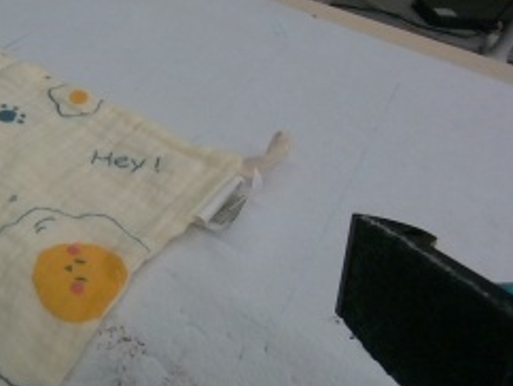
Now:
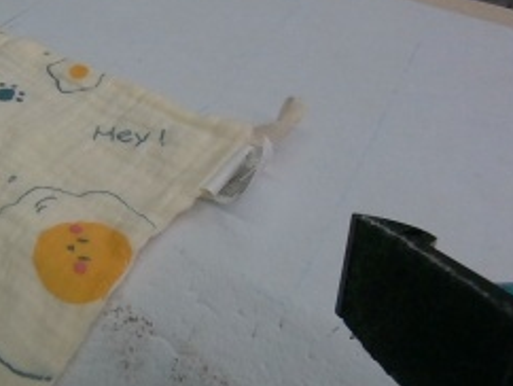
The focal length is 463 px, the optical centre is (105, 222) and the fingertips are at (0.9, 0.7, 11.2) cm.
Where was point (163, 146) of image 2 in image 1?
[158, 173]
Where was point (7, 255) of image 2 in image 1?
[7, 273]
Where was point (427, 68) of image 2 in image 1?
[405, 109]
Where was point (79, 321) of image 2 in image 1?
[75, 339]
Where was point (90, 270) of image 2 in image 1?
[86, 290]
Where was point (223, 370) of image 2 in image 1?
out of view
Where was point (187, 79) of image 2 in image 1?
[182, 109]
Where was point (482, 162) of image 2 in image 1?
[453, 199]
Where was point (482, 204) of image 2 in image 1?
[453, 240]
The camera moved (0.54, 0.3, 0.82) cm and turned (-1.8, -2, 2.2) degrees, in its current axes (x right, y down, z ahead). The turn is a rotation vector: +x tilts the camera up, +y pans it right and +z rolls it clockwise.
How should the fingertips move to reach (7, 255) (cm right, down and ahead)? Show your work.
Match in image 1: (7, 273)
Lens distortion: small
Corrected for the turn = (7, 273) rotated by (1.8, 2, -2.2) degrees = (26, 261)
Parallax in x = 26 - 7 = 19 px
Pixels from centre = 26 - 105 = -79 px
Depth = (focal length × move right - pixels from centre × move ahead) / parallax = (463 × 0.54 - (-79) × 0.82) / 19 = (250.02 - (-64.78)) / 19 = 314.8 / 19 = 16.6 cm
Right of the camera = (x - centre x) × depth / focal length = (7 - 105) × 16.6 / 463 = -3.5 cm
Down from the camera = (y - centre y) × depth / focal length = (255 - 222) × 16.6 / 463 = 1.2 cm
Offset = (right, down, depth) - fingertips = (-3.5, 1.2, 16.6) - (0.9, 0.7, 11.2) = (-4.4, 0.5, 5.4) cm
Between the fingers? no
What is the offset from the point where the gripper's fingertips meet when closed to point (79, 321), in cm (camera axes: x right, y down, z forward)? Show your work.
Match in image 1: (75, 339)
Lens distortion: small
Corrected for the turn = (75, 339) rotated by (1.8, 2, -2.2) degrees = (96, 324)
Parallax in x = 96 - 79 = 17 px
Pixels from centre = 96 - 105 = -9 px
Depth = (focal length × move right - pixels from centre × move ahead) / parallax = (463 × 0.54 - (-9) × 0.82) / 17 = (250.02 - (-7.38)) / 17 = 257.4 / 17 = 15.1 cm
Right of the camera = (x - centre x) × depth / focal length = (79 - 105) × 15.1 / 463 = -0.8 cm
Down from the camera = (y - centre y) × depth / focal length = (321 - 222) × 15.1 / 463 = 3.2 cm
Offset = (right, down, depth) - fingertips = (-0.8, 3.2, 15.1) - (0.9, 0.7, 11.2) = (-1.7, 2.5, 3.9) cm
Between the fingers? no
